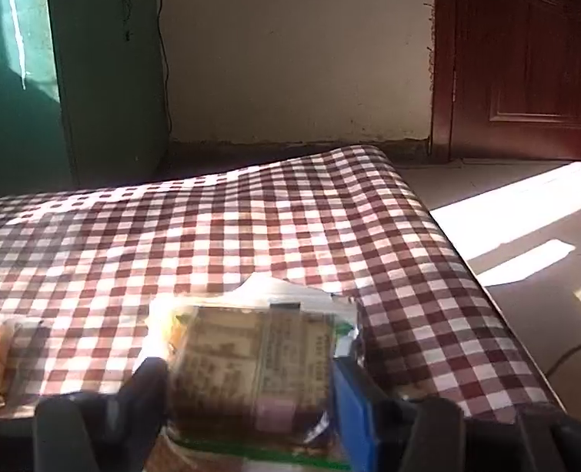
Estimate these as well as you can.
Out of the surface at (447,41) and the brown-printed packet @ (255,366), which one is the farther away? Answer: the surface at (447,41)
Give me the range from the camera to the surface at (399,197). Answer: about 65.0 cm
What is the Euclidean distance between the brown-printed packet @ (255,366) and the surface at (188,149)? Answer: about 171.0 cm
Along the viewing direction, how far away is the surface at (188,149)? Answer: about 178.7 cm
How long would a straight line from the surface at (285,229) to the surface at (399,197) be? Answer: about 14.2 cm
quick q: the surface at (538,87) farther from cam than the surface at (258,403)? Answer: yes
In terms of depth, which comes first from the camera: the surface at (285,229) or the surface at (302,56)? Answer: the surface at (285,229)
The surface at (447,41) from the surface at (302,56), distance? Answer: about 46.2 cm
